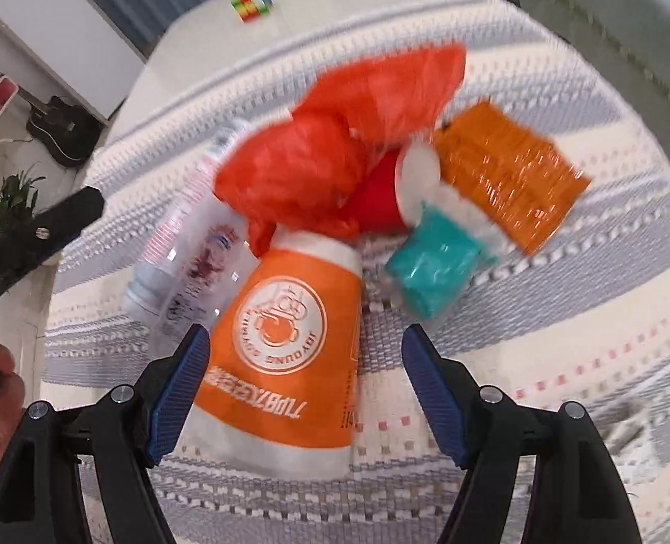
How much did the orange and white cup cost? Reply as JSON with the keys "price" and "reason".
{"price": null, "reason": "The photo doesn't show what the cup cost."}
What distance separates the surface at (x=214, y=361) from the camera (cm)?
13.8
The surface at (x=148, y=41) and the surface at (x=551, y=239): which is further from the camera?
surface at (x=148, y=41)
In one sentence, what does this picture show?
A gripper's two dark jaws reach towards a pile of cups, a clear plastic bottle and crumpled wrappers on a striped woven cloth.
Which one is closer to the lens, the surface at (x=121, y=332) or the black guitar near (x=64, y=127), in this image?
surface at (x=121, y=332)
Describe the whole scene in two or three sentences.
A striped cloth in grey and cream is spread out, with an assortment of packaging heaped in the middle, including a red plastic bag, an orange wrapper and a small teal packet. A gripper's black arms with dark blue pads come in from the bottom edge. Part of the floor and some green leaves can be seen in the background at the left.
